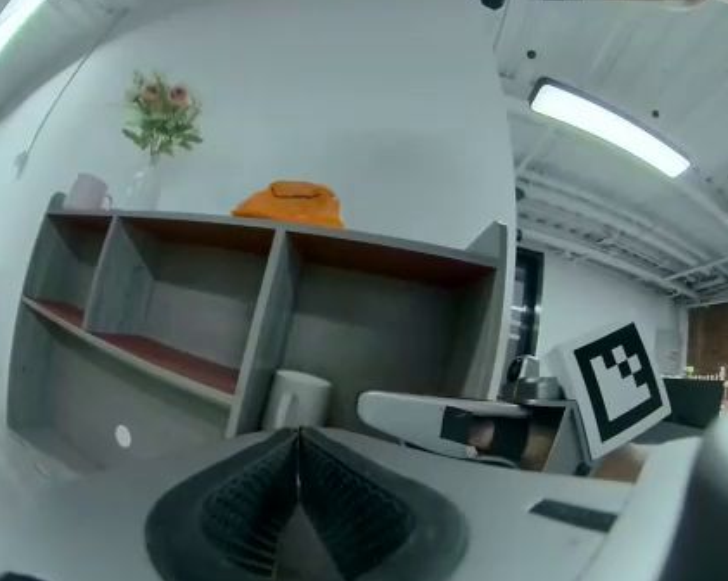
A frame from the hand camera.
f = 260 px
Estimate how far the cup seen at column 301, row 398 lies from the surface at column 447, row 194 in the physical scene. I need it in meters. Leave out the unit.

0.404

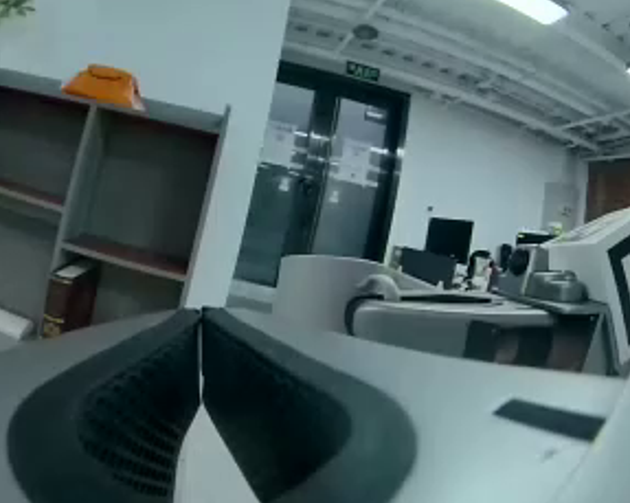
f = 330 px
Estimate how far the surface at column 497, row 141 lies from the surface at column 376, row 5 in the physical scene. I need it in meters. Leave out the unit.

2.730

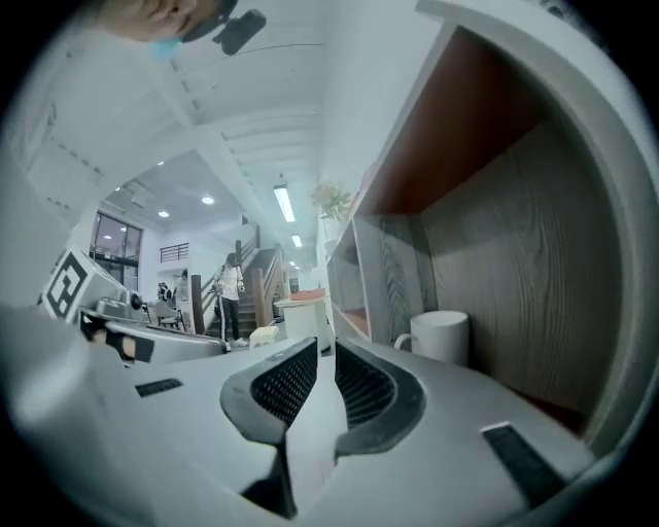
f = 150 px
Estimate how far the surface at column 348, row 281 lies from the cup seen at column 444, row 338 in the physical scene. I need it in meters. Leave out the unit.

0.404

